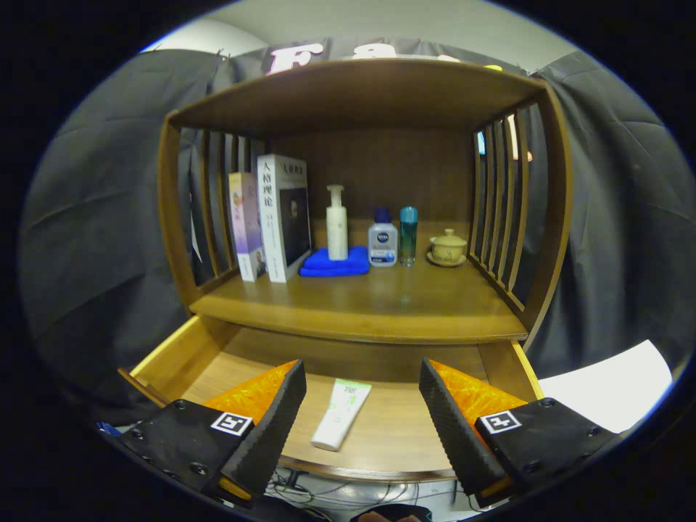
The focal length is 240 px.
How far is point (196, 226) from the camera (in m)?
0.715
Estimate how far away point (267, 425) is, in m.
0.069
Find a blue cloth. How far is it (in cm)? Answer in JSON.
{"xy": [320, 267], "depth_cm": 44.7}
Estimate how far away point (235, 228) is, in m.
0.382
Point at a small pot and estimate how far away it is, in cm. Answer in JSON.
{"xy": [449, 245], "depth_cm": 45.6}
